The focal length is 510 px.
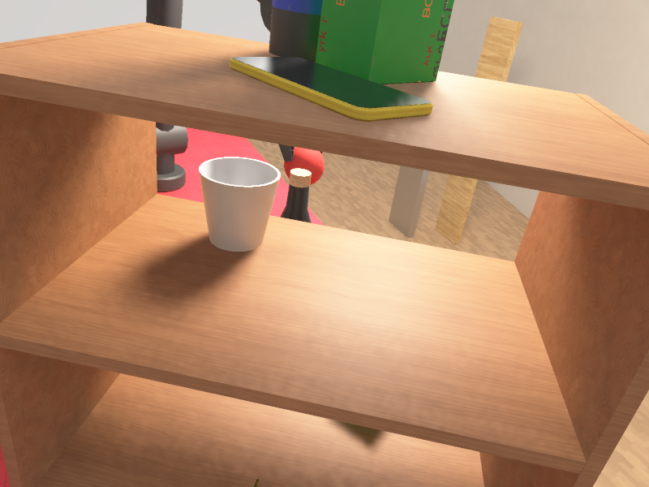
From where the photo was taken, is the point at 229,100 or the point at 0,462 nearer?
the point at 229,100

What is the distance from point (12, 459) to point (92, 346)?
16.6cm

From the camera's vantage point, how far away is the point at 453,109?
1.220 feet

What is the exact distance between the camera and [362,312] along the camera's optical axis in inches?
18.83

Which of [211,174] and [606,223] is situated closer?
[606,223]

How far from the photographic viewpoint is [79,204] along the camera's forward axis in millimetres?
479

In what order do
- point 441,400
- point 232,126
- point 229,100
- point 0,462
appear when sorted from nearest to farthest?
point 232,126 → point 229,100 → point 441,400 → point 0,462

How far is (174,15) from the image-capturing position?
0.980 m

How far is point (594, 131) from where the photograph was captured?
370 millimetres

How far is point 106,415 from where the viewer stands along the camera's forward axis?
58.0 cm

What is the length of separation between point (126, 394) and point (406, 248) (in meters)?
0.375

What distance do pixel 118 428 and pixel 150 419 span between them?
3.5 cm

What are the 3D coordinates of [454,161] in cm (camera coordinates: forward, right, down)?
(27.5, 7.0, -4.4)

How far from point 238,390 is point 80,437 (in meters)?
0.281

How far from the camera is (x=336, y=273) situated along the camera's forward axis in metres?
0.532

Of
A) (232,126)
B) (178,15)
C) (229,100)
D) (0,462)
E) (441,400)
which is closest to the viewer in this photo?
(232,126)

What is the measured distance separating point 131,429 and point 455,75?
0.514 metres

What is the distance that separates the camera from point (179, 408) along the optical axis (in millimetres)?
602

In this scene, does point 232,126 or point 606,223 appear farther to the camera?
point 606,223

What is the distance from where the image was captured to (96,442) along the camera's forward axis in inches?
21.52

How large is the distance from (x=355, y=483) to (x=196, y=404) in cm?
20.7

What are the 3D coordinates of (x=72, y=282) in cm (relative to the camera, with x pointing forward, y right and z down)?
(46.0, -22.6, 3.5)

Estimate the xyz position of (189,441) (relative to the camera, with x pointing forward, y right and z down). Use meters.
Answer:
(0.563, -0.149, 0.218)
